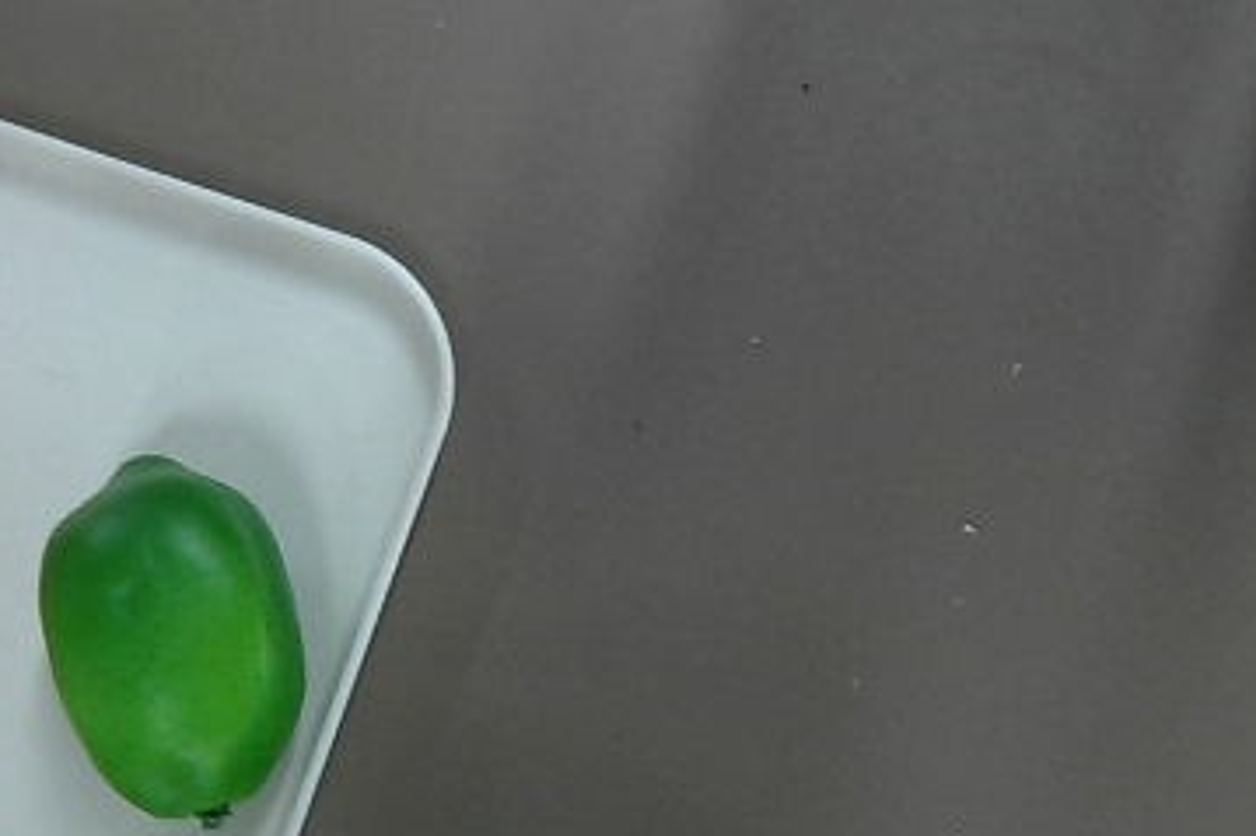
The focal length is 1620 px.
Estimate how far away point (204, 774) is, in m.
0.315
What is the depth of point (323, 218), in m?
0.372
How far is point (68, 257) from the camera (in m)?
0.373
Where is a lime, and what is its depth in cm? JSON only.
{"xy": [169, 631], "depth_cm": 31.1}
